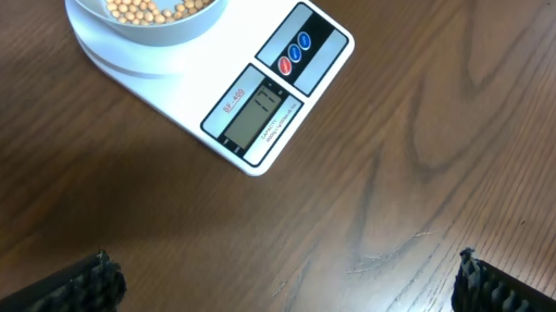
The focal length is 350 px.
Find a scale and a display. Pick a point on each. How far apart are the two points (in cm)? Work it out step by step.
Scale: at (236, 83), depth ≈ 28.0 cm
Display: at (243, 129), depth ≈ 27.6 cm
Gap across the image ≈ 3.8 cm
Depth gap = 28.0 - 27.6 = 0.4 cm
Straight-line distance = √(gap across the image² + depth gap²) = √(3.8² + 0.4²) = 3.8 cm
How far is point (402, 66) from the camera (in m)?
0.325
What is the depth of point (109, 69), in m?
0.266
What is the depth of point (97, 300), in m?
0.087
